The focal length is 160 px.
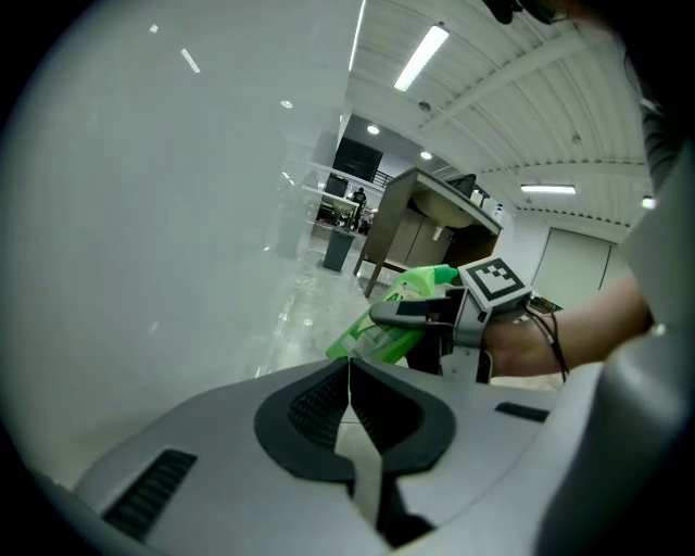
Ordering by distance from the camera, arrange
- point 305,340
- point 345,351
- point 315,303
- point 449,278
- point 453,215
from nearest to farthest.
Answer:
point 345,351, point 449,278, point 305,340, point 315,303, point 453,215

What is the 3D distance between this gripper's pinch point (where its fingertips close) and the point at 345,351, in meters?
0.120

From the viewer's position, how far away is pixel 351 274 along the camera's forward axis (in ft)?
4.414

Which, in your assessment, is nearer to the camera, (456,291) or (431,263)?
(456,291)

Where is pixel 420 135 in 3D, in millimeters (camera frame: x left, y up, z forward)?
(-1568, 3048, 2661)

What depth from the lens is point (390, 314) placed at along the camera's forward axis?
20.3 centimetres

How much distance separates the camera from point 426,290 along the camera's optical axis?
0.232 metres

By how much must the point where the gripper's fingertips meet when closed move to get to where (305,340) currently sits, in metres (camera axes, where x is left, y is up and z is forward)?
(0.131, -0.133, 0.351)

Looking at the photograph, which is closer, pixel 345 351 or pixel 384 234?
pixel 345 351

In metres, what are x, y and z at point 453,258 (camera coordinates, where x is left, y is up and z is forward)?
(-0.946, 0.168, 1.307)

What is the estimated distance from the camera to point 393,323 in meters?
0.198

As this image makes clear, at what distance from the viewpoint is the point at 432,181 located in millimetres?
754

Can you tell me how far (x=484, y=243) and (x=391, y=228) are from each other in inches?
31.71

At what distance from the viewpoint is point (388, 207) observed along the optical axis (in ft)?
3.255

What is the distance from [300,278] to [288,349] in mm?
529

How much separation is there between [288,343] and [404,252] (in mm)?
1208

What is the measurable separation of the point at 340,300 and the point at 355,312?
110 millimetres

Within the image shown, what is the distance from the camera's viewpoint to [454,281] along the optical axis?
4.088 ft

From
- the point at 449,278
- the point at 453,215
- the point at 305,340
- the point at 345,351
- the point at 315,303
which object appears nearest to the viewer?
the point at 345,351

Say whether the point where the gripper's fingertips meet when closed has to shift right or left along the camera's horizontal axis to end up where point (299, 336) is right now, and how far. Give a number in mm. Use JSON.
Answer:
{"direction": "left", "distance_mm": 153}

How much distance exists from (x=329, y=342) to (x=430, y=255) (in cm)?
128.9

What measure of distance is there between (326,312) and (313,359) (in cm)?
26.5

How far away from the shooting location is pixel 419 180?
0.751 m

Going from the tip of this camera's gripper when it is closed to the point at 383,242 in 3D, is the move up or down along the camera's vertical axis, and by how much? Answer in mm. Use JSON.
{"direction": "up", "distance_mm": 257}

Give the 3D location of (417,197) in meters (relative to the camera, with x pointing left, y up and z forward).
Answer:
(-0.489, 0.563, 1.023)

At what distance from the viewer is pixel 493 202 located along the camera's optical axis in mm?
853

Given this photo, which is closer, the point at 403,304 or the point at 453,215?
the point at 403,304
